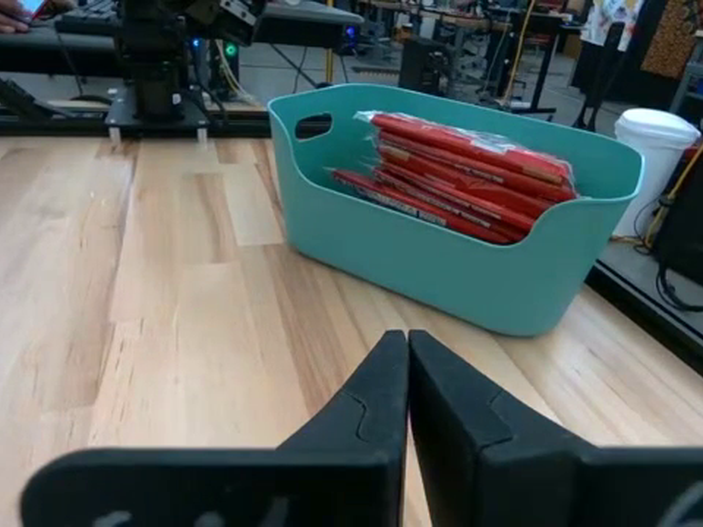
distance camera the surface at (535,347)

335 mm

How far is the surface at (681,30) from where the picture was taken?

4908 mm

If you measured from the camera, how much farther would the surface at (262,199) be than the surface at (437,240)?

199 mm

